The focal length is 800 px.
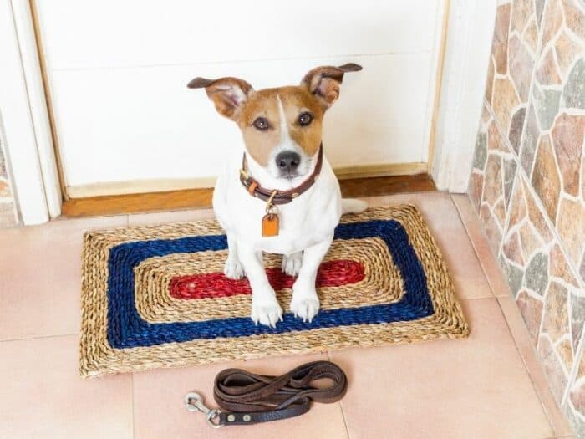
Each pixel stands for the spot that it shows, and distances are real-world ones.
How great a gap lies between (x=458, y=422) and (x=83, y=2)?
1397mm

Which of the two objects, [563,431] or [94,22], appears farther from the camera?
[94,22]

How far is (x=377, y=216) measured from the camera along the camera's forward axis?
235cm

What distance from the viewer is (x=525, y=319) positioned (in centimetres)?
201

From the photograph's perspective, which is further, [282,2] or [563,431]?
[282,2]

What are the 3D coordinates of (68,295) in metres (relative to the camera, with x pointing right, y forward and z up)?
(-0.59, 2.10, -0.20)

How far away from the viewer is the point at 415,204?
240 centimetres

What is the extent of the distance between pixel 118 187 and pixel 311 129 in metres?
0.91

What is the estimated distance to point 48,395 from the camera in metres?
1.84

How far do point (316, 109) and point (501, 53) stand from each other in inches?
24.4

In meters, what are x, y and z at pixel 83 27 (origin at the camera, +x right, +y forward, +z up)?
(-0.55, 2.11, 0.51)

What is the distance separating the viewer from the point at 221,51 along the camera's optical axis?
2.19m

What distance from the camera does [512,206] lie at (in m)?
2.05

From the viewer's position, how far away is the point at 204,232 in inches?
90.5

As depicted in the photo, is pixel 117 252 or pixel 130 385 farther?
pixel 117 252

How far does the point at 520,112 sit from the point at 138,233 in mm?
1096

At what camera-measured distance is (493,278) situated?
7.04 ft

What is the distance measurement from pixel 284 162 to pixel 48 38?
2.74ft

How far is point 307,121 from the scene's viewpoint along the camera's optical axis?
68.0 inches

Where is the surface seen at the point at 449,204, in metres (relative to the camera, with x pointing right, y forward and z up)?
(0.47, 2.41, 0.05)

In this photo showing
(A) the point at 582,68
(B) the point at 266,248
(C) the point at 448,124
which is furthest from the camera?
(C) the point at 448,124

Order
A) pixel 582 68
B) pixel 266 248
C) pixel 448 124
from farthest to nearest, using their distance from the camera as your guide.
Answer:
pixel 448 124
pixel 266 248
pixel 582 68

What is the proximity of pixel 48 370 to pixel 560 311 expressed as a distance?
1196 millimetres
